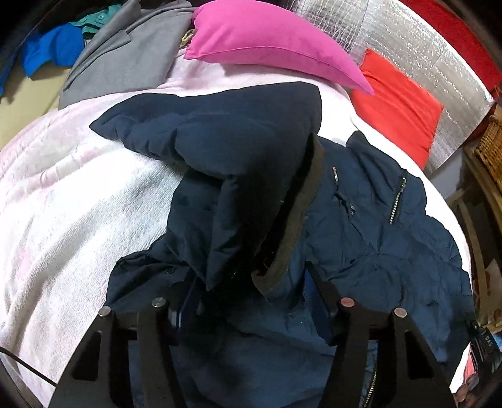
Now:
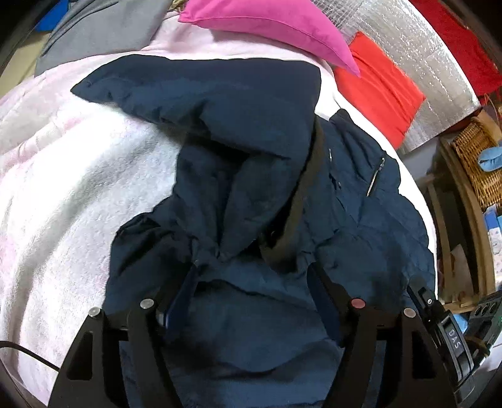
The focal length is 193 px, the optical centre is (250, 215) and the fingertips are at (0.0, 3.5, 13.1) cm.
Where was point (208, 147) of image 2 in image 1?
[204, 180]
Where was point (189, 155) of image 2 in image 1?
[184, 189]
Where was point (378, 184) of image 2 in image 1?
[402, 207]
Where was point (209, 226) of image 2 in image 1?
[196, 257]
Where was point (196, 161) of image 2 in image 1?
[191, 194]
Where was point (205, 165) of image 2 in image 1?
[199, 198]
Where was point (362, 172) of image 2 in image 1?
[382, 195]
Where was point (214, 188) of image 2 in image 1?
[204, 220]
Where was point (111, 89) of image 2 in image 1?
[117, 126]
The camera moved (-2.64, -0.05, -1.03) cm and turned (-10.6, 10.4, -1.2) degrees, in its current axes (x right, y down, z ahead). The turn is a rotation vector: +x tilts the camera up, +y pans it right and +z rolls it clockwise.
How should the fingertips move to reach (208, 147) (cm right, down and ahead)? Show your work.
Match in image 1: (204, 180)
Lens distortion: small
With the camera's turn undone = (204, 180) rotated by (10.6, -10.4, 1.2) degrees = (162, 136)
Disparity in x = 162 − 208 = -46 px
Pixels from centre = 162 − 250 = -88 px
Depth = (focal length × move right − pixels from centre × move ahead) ÷ disparity = (193 × (-2.64) − (-88) × (-1.03)) ÷ (-46) = (-509.52 − 90.64) ÷ (-46) = -600.16 ÷ (-46) = 13.0 cm
Right of the camera ≈ -3.1 cm
Down from the camera ≈ -4.9 cm
From the fingertips = (right, down, depth) − fingertips = (-3.1, -4.9, 13.0) − (0.0, 3.5, 13.1) = (-3.1, -8.4, -0.1) cm
Between the fingers? no
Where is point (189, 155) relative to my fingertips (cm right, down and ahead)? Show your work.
Match in image 1: (184, 189)
Lens distortion: small
With the camera's turn undone = (184, 189) rotated by (10.6, -10.4, 1.2) degrees = (138, 145)
Disparity in x = 138 − 189 = -51 px
Pixels from centre = 138 − 250 = -112 px
Depth = (focal length × move right − pixels from centre × move ahead) ÷ disparity = (193 × (-2.64) − (-112) × (-1.03)) ÷ (-51) = (-509.52 − 115.36) ÷ (-51) = -624.88 ÷ (-51) = 12.3 cm
Right of the camera ≈ -4.2 cm
Down from the camera ≈ -4.1 cm
From the fingertips = (right, down, depth) − fingertips = (-4.2, -4.1, 12.3) − (0.0, 3.5, 13.1) = (-4.2, -7.6, -0.8) cm
Between the fingers? no
